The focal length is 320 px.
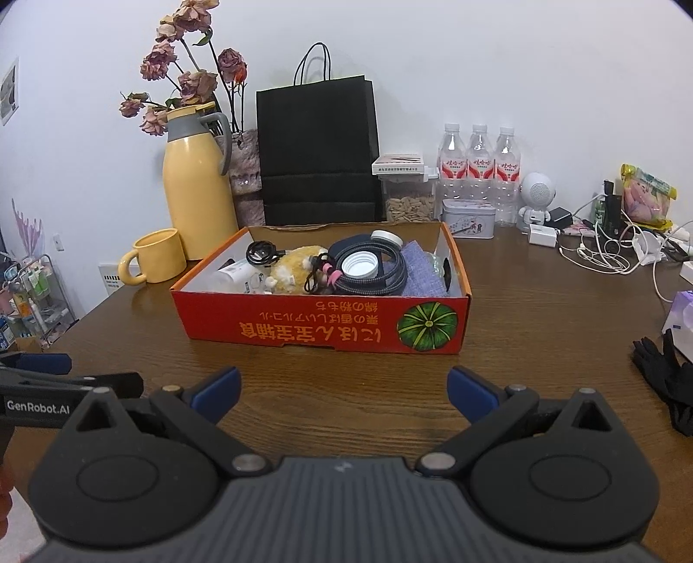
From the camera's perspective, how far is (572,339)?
1.030ft

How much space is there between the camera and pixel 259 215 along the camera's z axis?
0.732 meters

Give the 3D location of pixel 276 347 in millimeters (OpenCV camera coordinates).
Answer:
(-77, 65, 351)

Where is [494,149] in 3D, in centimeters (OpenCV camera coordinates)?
(32.8, -30.8, 61.4)

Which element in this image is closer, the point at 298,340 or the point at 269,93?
the point at 298,340

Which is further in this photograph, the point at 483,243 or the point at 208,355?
the point at 483,243

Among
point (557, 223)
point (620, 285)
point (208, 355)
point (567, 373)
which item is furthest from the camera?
point (557, 223)

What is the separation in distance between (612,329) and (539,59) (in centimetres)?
59.9

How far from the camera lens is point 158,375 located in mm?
316

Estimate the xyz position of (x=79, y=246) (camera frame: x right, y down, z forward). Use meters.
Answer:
(-1.243, -0.200, 1.122)

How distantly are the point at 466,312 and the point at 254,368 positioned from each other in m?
0.221

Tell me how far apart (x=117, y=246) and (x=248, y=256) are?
3.377ft

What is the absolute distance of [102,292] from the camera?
1215 millimetres

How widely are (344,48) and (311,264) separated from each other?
0.556 meters

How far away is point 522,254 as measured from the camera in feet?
1.720

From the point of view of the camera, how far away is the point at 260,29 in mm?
592

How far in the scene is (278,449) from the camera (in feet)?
0.773

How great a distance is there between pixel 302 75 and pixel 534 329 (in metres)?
0.686

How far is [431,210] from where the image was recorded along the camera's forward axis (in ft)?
2.032

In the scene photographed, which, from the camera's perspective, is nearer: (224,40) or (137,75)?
(224,40)

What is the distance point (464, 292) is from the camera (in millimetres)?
292

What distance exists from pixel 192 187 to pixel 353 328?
0.441m

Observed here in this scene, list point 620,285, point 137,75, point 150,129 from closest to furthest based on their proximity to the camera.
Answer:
point 620,285, point 150,129, point 137,75
